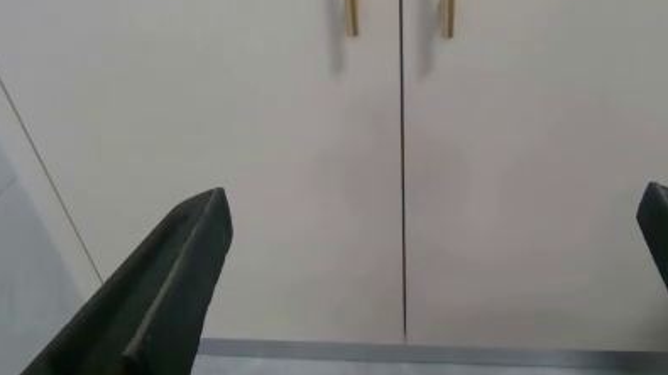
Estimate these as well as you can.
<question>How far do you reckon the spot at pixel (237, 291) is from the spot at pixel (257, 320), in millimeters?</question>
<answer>It comes to 58 mm.</answer>
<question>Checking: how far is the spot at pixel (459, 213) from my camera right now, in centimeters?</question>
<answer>Roughly 58.4 cm from the viewpoint.</answer>
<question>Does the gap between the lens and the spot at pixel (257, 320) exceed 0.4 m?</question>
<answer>Yes</answer>
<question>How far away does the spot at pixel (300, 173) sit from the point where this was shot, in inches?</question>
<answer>Close to 22.8 in.</answer>
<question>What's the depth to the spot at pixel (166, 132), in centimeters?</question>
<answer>56.9 cm or so.</answer>
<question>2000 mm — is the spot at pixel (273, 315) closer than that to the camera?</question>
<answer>Yes</answer>
